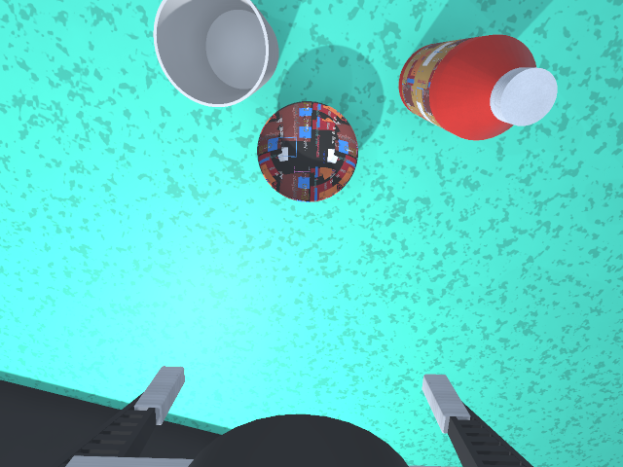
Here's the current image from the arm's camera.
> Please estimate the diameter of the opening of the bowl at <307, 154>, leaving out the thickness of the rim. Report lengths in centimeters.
about 9.7 cm
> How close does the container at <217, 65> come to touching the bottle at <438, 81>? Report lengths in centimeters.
about 11.7 cm
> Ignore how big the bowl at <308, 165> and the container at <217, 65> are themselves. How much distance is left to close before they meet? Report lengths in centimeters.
about 2.4 cm
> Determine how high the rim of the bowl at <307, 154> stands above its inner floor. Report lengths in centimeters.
about 3.5 cm
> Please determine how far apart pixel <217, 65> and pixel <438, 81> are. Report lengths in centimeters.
about 21.2 cm
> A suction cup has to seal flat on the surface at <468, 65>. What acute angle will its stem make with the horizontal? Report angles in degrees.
about 31 degrees
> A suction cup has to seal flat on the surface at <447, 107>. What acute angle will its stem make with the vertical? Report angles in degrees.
about 59 degrees
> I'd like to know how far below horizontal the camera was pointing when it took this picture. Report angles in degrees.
about 64 degrees
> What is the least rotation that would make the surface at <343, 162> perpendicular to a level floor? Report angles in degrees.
about 34 degrees
